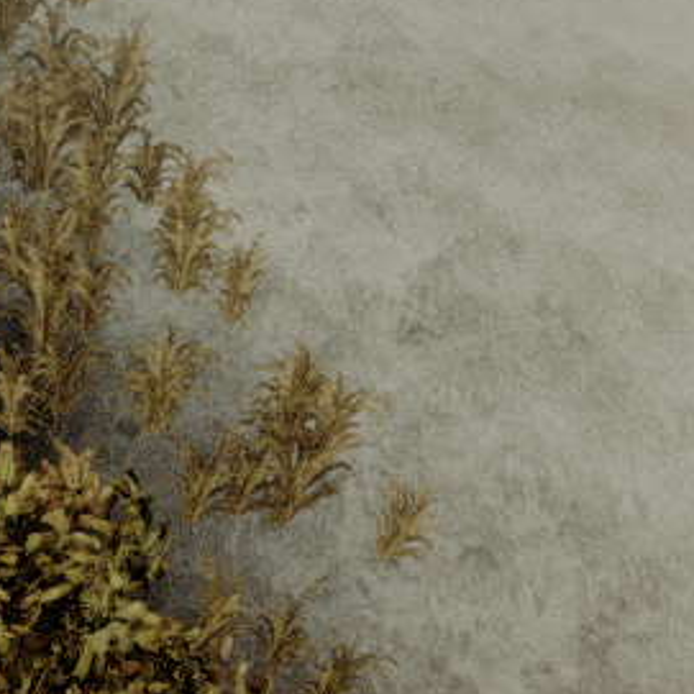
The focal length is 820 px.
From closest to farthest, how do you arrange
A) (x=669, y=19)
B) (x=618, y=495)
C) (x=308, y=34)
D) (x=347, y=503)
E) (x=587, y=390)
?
(x=347, y=503) < (x=618, y=495) < (x=587, y=390) < (x=308, y=34) < (x=669, y=19)

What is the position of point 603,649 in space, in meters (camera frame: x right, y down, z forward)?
(2.71, 3.05, 8.97)

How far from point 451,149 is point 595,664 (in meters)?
7.79

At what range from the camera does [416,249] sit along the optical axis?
1169 cm

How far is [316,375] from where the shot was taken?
28.4ft

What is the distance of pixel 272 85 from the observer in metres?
13.1

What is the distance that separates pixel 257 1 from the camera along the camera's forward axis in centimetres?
1441

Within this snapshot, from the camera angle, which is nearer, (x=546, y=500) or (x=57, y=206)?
(x=546, y=500)

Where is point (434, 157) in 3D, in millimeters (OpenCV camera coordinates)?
(1427, -3105, 12946)

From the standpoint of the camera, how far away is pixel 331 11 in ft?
48.5

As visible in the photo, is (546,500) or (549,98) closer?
(546,500)

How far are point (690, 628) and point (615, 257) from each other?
5516 millimetres

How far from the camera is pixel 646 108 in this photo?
50.2 feet

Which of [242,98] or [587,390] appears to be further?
[242,98]

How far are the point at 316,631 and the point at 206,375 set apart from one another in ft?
9.80

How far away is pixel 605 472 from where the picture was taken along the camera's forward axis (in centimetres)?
1021

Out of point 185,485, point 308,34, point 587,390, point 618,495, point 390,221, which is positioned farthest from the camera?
point 308,34

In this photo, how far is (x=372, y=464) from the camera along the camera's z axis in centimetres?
961

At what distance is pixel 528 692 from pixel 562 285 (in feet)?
18.2

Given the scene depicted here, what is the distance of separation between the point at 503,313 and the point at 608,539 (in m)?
3.22

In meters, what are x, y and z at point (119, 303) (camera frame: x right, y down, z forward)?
(-2.60, -0.60, 10.08)

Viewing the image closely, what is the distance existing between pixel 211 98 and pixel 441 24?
5.48 meters

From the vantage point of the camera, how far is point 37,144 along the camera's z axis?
32.9 feet
